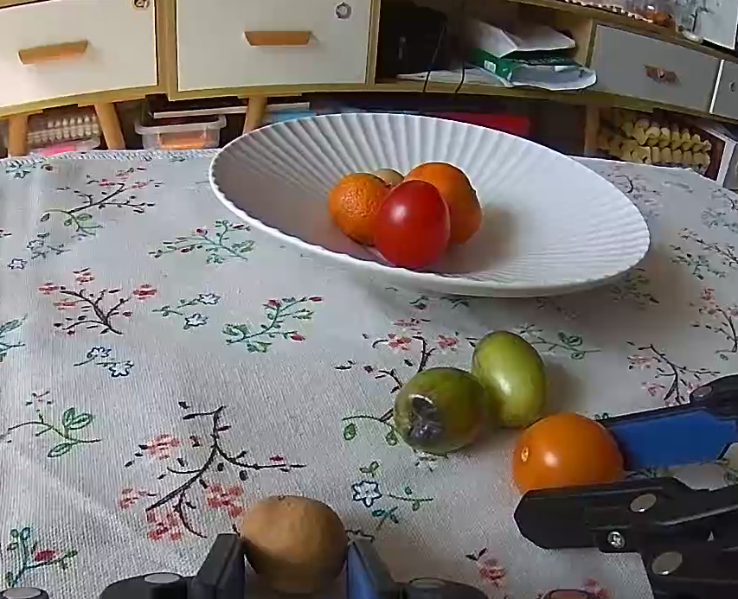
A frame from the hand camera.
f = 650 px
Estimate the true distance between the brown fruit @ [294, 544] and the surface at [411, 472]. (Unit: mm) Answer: approx 64mm
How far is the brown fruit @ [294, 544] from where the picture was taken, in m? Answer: The camera is 0.139m from the brown fruit @ [294, 544].
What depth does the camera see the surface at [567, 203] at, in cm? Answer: I'd estimate 33.5cm.
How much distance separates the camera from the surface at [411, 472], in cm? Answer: Around 19.5cm.
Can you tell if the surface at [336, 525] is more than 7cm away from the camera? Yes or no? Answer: Yes
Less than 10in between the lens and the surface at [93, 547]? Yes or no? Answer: Yes
